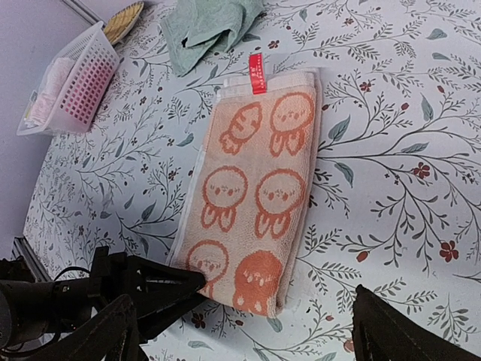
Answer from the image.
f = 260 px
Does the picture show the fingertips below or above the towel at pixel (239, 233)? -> The fingertips appear below the towel at pixel (239, 233) in the picture.
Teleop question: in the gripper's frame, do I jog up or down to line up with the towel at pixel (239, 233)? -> To aim directly at the towel at pixel (239, 233), the end effector must shift, in its own frame, down.
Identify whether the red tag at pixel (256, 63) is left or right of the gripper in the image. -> The answer is right.
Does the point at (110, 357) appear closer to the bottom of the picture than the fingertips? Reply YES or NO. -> YES.
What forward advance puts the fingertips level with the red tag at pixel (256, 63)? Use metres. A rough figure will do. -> Around 0.23 metres to go.
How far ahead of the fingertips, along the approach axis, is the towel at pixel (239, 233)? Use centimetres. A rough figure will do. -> Approx. 13 centimetres.
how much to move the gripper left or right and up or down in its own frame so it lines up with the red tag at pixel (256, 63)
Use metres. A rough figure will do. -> It's 0.02 metres right and 0.09 metres up in the gripper's frame.
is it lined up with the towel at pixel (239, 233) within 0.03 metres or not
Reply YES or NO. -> NO
